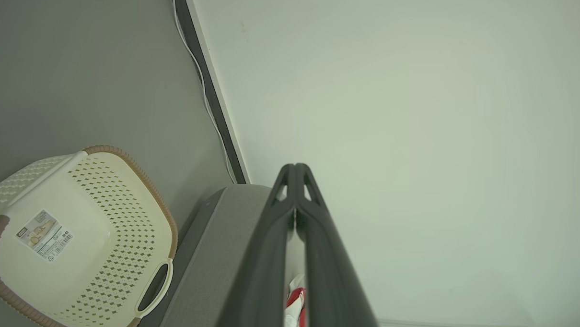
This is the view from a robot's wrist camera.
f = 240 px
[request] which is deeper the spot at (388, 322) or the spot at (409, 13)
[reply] the spot at (388, 322)
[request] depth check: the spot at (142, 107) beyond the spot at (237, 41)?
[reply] no
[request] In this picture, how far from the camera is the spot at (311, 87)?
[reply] 76.4 centimetres
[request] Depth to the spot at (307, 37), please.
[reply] 68.0 centimetres
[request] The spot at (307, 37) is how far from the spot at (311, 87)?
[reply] 15.0 centimetres
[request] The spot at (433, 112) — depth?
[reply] 72.6 centimetres
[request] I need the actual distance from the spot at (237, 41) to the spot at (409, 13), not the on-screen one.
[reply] 49.9 centimetres
